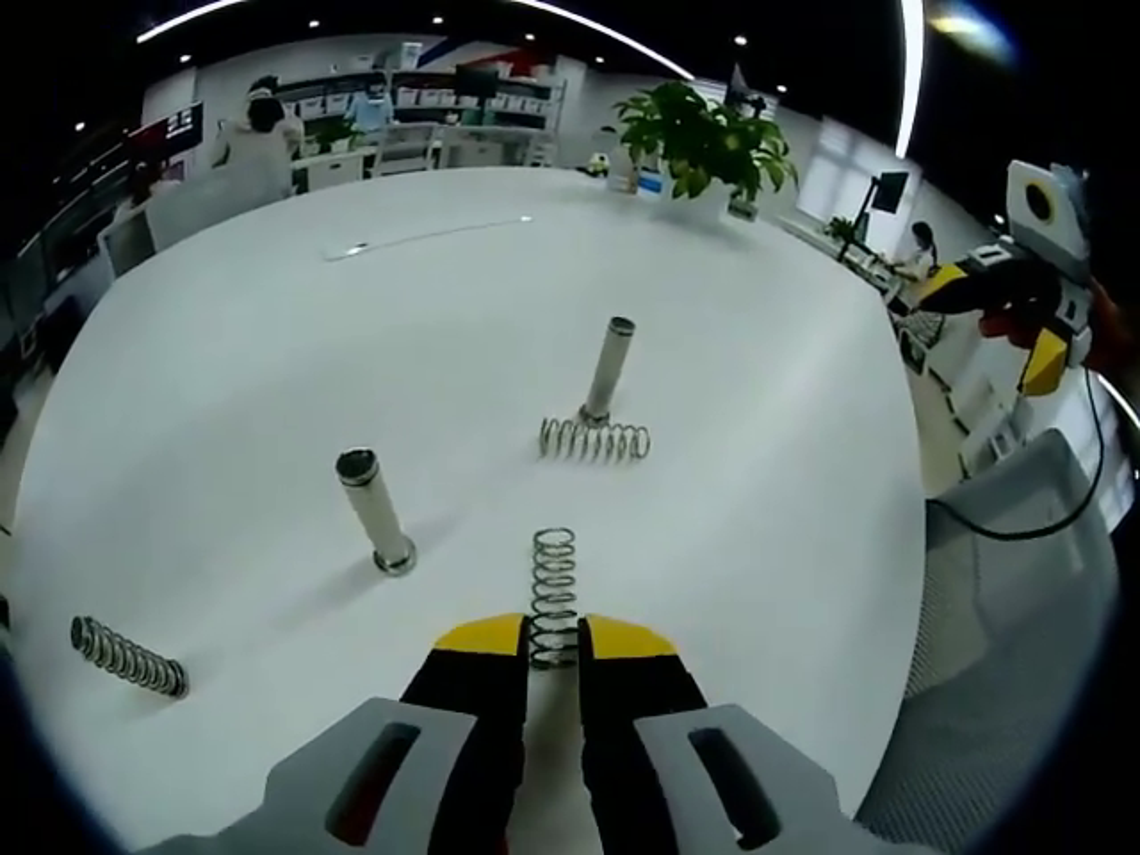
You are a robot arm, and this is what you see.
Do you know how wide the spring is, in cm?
Roughly 1.6 cm.
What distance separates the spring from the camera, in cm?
Roughly 13.4 cm.
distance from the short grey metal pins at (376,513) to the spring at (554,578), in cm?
Roughly 7.0 cm.
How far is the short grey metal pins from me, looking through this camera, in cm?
Roughly 9.7 cm.
